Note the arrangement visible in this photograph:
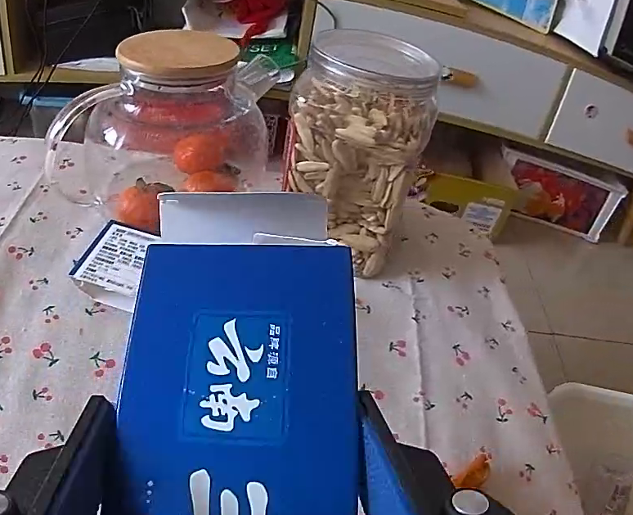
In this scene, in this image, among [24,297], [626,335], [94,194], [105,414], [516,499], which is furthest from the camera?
[626,335]

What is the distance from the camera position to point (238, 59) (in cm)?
31.4

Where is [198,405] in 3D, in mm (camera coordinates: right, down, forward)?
(-25, 32, 104)

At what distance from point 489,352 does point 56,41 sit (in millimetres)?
872

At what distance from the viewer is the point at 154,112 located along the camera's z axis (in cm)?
30.2

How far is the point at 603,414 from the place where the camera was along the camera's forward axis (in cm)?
40.2

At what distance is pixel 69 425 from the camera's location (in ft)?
0.763

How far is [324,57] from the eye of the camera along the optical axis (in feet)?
0.912

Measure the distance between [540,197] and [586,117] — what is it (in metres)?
0.229

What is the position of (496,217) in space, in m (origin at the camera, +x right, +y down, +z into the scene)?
(0.350, -0.079, 0.930)

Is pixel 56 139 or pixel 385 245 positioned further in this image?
pixel 385 245

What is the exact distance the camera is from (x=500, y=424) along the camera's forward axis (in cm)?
29.3

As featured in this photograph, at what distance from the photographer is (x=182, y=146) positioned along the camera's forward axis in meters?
0.317

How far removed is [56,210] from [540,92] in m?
0.836

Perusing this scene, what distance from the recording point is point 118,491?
0.089m

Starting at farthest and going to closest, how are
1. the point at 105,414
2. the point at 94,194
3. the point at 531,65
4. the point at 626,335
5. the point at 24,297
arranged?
the point at 626,335 → the point at 531,65 → the point at 94,194 → the point at 24,297 → the point at 105,414

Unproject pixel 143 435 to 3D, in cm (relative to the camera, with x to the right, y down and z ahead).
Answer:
(-3.6, 3.8, 9.8)

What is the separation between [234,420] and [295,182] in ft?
0.791

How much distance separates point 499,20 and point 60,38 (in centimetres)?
81.3

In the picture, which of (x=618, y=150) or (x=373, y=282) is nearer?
(x=373, y=282)

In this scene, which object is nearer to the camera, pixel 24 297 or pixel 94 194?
pixel 24 297

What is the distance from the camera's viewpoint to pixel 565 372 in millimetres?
771

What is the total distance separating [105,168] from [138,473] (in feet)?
0.887
